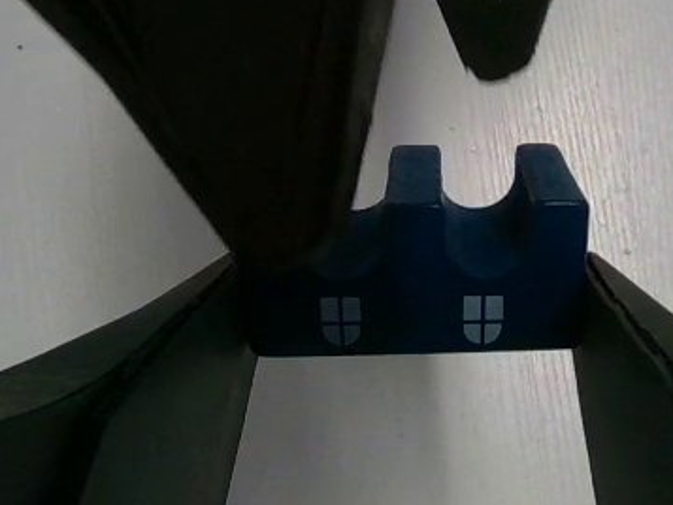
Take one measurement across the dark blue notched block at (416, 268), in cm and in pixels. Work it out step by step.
True span ≈ 3.9 cm
Opposite edges: (414, 145), (418, 352)
Apparent span = √((418 − 414)² + (352 − 145)²) = 207 px
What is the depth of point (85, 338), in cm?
9.7
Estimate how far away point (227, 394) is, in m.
0.122
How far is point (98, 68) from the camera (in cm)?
7.7
